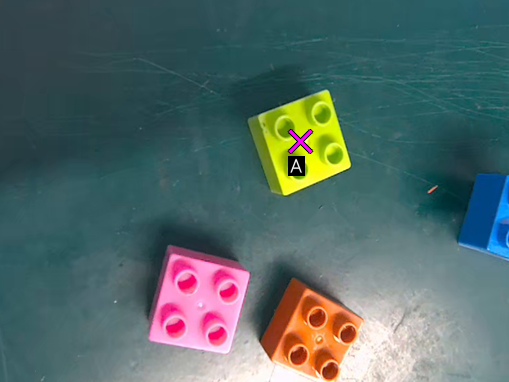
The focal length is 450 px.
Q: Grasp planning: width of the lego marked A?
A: It's about 35 millimeters across.
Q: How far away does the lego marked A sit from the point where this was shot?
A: 179 millimeters, roughly.
